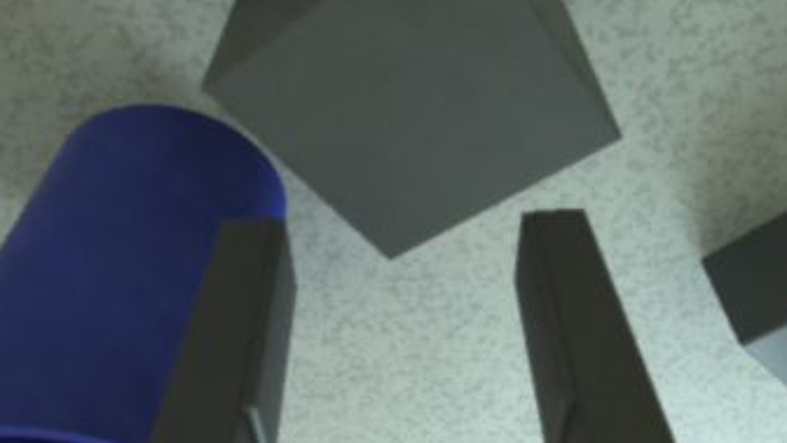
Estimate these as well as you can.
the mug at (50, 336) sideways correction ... 70 millimeters left
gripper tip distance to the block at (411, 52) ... 35 millimeters
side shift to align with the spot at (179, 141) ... 60 millimeters left
